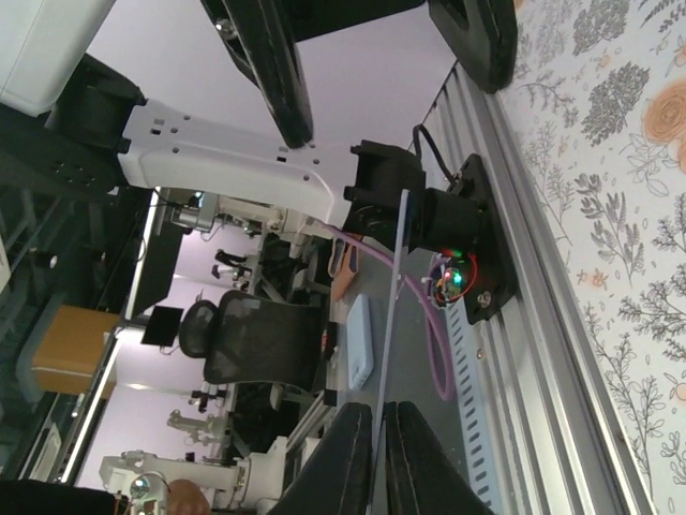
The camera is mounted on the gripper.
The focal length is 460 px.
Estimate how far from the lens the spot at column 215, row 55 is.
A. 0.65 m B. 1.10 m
A
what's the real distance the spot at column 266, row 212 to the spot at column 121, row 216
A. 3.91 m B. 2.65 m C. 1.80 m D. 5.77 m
A
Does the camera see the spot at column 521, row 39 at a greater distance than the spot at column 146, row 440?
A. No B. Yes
A
